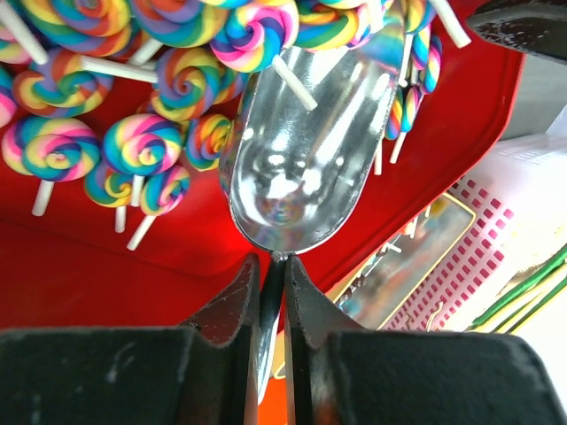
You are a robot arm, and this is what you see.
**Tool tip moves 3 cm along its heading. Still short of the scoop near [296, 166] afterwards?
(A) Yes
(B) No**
B

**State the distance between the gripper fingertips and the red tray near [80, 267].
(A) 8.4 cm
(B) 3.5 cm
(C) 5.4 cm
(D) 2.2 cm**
A

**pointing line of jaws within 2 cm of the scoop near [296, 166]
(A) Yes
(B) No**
B

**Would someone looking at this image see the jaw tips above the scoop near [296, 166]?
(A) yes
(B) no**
B

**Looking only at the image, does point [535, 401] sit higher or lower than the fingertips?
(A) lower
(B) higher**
A

